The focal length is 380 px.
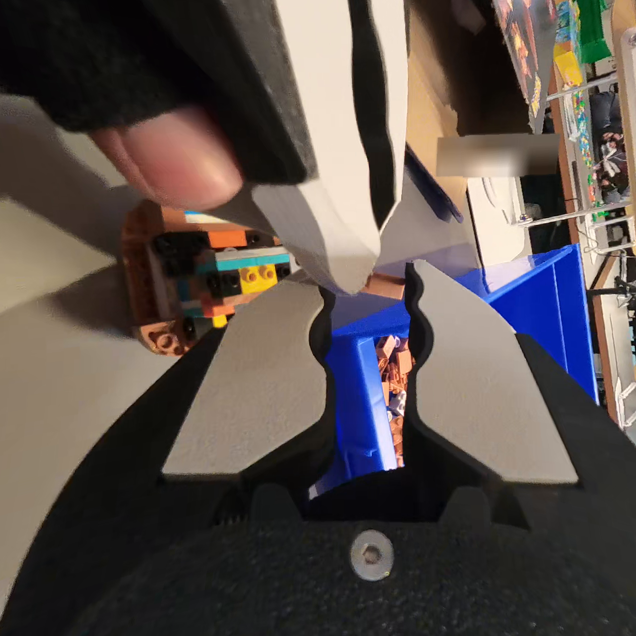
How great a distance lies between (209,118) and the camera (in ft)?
0.22

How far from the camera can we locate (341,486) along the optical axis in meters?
0.11

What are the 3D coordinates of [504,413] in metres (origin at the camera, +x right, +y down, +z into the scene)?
(0.037, 0.018, 0.071)

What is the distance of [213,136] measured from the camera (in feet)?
0.23

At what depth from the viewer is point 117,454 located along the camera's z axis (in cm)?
7.3

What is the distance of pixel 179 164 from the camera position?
7.1cm

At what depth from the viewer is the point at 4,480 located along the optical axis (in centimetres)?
15.0

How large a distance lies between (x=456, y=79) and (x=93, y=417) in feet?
1.41

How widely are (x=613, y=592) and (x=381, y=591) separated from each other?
0.03 m

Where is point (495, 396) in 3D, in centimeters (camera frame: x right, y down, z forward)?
(3.7, 1.6, 7.5)

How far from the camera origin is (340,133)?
74mm

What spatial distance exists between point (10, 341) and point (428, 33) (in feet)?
1.33

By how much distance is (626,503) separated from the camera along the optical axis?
5.6 cm

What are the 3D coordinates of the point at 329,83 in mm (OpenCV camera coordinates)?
(3, -43, 67)

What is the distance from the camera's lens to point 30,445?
15.4 centimetres
